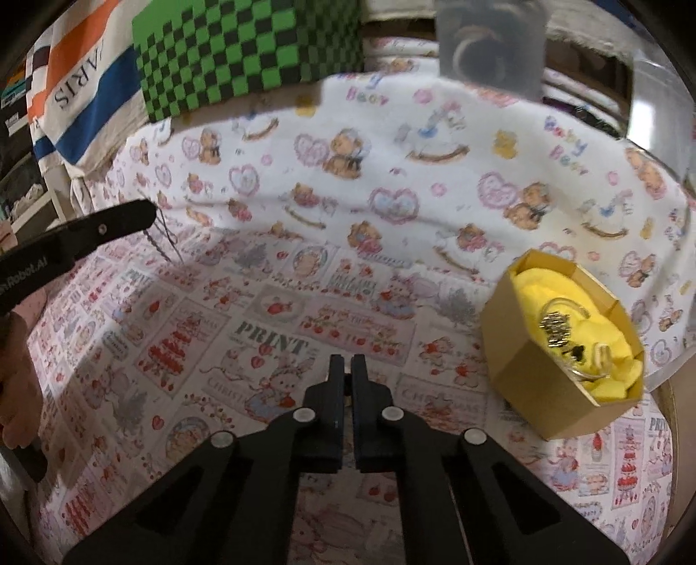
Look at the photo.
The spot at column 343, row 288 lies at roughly 190 millimetres from the camera.
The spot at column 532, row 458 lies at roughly 92 millimetres from the camera.
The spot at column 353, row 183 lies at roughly 179 millimetres from the camera.
